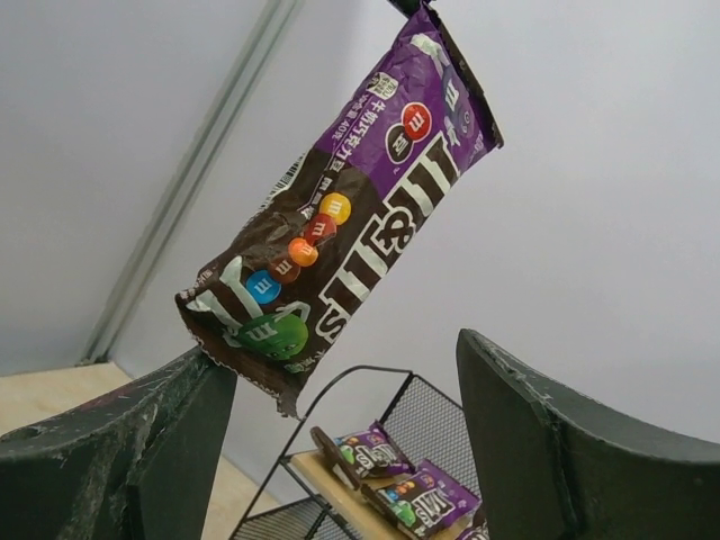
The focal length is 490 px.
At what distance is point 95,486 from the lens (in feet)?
0.216

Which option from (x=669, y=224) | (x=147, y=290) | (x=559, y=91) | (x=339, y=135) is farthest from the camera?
(x=147, y=290)

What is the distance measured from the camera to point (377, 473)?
0.400 m

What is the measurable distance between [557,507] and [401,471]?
0.387 meters

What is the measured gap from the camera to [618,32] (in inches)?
22.51

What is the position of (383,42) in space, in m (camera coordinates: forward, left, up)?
(0.655, -0.031, 0.307)

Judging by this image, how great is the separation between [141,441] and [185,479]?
0.025 meters

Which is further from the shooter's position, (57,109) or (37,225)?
(37,225)

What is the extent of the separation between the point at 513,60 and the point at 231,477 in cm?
63.1

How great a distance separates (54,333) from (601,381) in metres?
0.703

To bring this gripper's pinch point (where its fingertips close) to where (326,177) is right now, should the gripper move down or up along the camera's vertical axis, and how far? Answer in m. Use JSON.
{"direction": "up", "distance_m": 0.045}

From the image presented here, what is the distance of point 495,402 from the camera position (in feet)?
0.357

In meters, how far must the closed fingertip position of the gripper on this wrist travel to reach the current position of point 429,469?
0.366

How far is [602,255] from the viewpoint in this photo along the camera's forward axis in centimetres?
56.2

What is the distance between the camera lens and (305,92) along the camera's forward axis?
0.684 metres

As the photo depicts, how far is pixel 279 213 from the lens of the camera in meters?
0.123

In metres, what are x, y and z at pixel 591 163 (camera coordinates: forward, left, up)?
(0.573, -0.274, 0.126)

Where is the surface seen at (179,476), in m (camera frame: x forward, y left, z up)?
(0.098, 0.037, -0.042)

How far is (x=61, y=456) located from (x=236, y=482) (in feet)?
1.997

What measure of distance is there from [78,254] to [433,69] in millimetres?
625

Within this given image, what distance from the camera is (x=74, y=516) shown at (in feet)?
0.201

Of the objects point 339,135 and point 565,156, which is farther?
point 565,156

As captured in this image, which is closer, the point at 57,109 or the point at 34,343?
the point at 57,109

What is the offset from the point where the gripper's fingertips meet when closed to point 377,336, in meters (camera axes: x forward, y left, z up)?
(0.481, -0.027, -0.065)

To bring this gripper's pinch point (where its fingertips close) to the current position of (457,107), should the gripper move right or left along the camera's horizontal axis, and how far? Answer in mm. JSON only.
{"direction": "right", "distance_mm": 35}

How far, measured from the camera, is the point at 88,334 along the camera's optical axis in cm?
71.8

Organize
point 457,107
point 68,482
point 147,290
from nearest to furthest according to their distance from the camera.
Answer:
point 68,482
point 457,107
point 147,290
